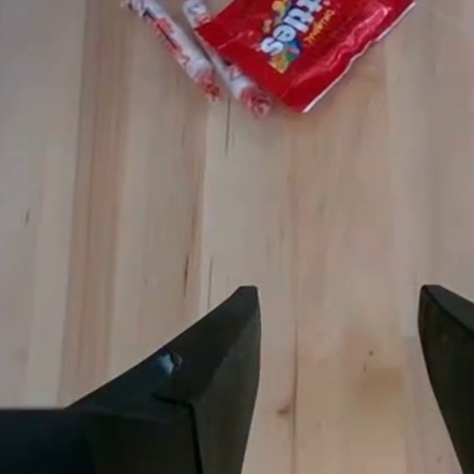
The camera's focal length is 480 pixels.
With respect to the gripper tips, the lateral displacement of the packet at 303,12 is 13 millimetres left.
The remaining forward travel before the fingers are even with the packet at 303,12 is 157 millimetres.
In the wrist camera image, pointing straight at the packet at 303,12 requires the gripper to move up.
